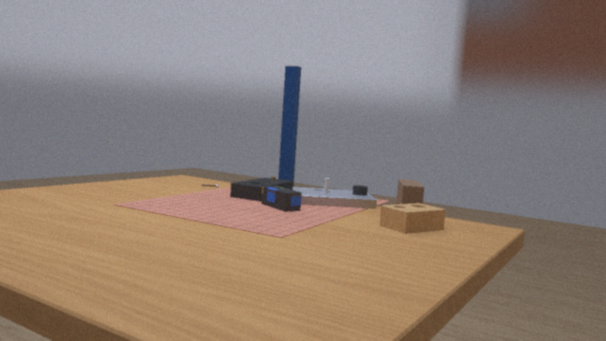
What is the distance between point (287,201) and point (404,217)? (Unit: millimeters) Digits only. 184
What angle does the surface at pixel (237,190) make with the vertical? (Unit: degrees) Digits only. 0
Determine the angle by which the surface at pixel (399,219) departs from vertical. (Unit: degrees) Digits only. 0
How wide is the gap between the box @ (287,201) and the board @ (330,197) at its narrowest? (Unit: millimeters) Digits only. 25
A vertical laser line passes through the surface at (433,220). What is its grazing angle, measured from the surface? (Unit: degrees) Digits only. 0
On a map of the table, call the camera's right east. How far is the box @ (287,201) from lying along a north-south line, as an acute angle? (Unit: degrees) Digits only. 36
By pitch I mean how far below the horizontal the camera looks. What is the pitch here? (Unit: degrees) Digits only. 6
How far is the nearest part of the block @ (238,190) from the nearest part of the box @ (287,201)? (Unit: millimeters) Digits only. 18
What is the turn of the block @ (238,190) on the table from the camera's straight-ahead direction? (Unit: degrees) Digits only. 24
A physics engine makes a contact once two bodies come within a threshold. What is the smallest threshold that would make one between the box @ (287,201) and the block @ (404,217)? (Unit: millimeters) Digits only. 131
